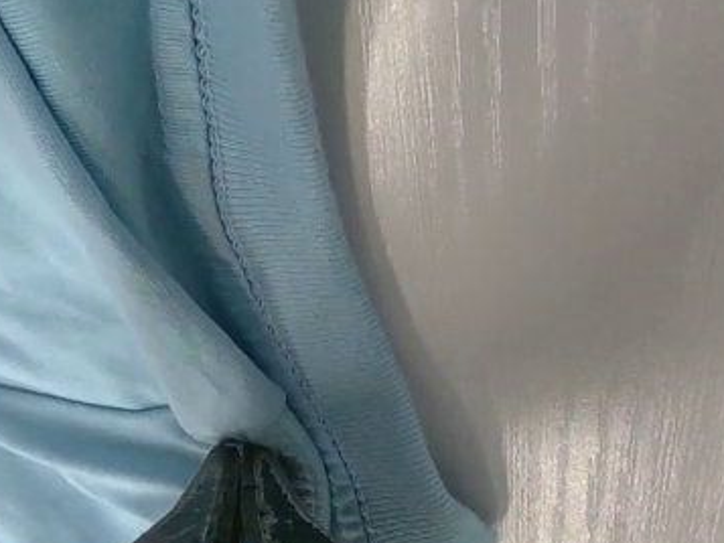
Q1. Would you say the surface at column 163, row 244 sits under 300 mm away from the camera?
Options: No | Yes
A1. Yes

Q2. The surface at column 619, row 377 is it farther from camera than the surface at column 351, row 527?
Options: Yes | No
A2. No

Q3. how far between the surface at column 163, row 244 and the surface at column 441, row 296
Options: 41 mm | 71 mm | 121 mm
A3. 41 mm

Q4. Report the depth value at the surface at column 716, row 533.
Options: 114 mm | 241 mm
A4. 114 mm

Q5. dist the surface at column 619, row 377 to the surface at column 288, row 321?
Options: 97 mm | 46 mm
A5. 46 mm

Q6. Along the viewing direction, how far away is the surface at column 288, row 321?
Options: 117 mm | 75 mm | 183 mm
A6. 117 mm

